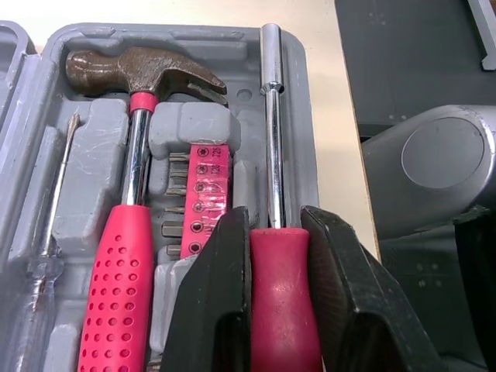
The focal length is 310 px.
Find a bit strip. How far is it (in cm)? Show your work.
Pixel: (199, 201)
Opposite edges: (185, 199), (228, 203)
Apparent span = √((228 - 185)² + (203 - 199)²) = 43 px
Real span ≈ 1.7 cm
Depth = focal length · real span / apparent span = 310 · 1.7 / 43 = 12.3 cm
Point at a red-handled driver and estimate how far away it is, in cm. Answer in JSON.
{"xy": [272, 116], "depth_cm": 11.5}
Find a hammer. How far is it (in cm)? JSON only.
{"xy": [132, 233], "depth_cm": 10.9}
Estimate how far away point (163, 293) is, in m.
0.105
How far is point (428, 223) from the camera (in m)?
0.244
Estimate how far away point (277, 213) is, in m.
0.099
